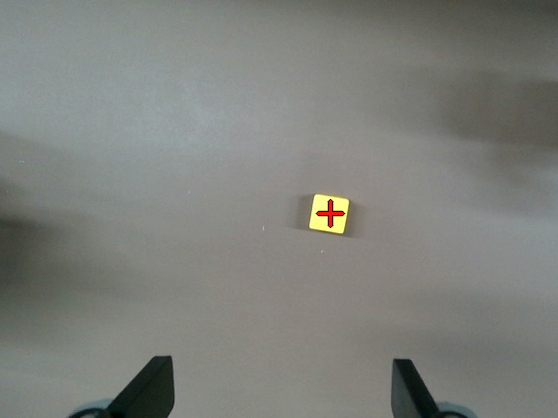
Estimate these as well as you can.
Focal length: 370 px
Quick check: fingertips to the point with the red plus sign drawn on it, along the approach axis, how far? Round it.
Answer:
15 in
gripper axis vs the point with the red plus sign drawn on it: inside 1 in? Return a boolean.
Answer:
false
